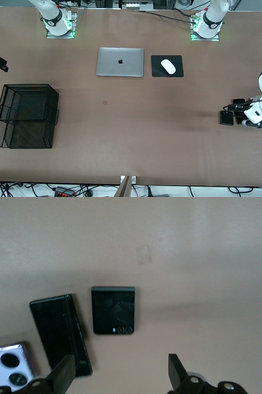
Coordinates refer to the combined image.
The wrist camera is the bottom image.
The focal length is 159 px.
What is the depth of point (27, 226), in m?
0.238
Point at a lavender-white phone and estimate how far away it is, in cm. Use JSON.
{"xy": [14, 365], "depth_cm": 28.1}
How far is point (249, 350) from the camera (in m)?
0.311
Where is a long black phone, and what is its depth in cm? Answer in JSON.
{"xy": [59, 334], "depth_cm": 27.4}
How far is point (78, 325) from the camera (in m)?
0.274
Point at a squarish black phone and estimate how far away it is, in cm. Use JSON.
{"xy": [113, 310], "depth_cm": 26.8}
